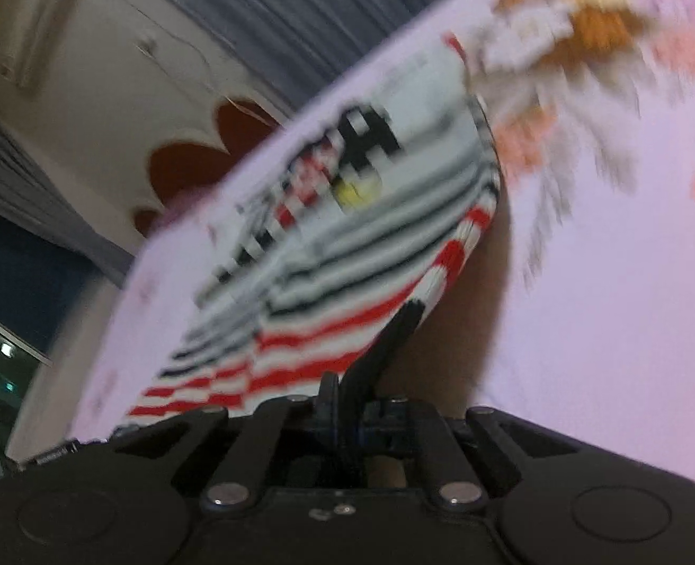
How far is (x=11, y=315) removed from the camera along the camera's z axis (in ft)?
5.418

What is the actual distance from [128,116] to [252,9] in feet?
3.133

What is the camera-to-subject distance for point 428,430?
0.081 m

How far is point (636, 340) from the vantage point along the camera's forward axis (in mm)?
106

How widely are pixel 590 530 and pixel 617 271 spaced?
0.116 m

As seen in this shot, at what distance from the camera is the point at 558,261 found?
150mm

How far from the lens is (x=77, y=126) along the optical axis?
1.851 metres

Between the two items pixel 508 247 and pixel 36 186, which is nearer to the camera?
pixel 508 247

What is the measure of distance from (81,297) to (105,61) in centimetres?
140.7

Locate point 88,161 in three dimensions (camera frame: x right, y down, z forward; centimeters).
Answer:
(-166.4, -78.3, 203.6)

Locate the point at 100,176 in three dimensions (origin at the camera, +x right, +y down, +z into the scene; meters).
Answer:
(-1.599, -0.694, 2.107)

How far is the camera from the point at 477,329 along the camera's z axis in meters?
0.161

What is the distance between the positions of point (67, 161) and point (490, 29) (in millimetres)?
2692

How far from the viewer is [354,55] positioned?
149.1cm

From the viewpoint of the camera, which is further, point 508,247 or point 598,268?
point 508,247

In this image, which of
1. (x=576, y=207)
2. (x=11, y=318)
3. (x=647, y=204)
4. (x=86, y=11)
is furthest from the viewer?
(x=11, y=318)

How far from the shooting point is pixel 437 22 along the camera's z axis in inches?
20.70

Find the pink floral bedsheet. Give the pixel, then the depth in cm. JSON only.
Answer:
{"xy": [647, 246], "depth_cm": 11.9}
